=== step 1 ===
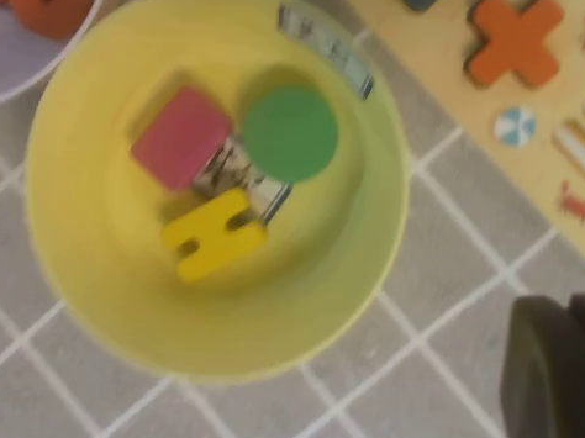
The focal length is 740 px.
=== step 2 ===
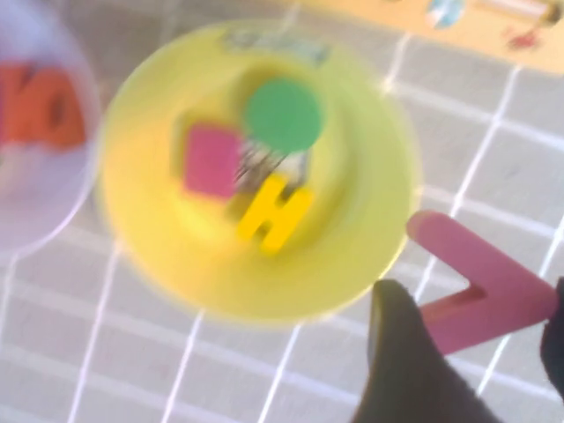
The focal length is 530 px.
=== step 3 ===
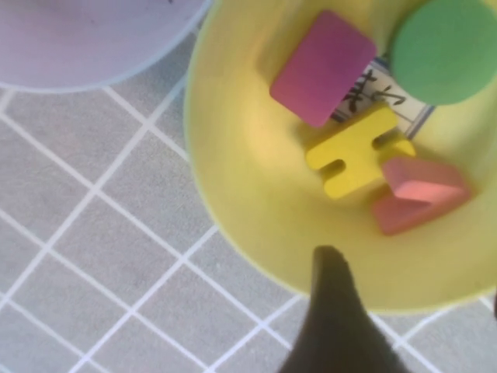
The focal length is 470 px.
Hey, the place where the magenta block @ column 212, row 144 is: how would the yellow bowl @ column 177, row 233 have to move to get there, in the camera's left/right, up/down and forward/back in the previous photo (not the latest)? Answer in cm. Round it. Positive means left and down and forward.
(-2, -4, -1)
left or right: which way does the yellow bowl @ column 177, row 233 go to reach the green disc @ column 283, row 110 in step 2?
right
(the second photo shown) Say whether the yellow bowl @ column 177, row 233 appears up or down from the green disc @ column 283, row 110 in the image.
down
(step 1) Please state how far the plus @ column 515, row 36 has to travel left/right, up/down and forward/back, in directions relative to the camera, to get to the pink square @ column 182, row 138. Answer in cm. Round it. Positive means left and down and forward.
(11, 3, 1)
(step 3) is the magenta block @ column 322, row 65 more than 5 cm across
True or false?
False.
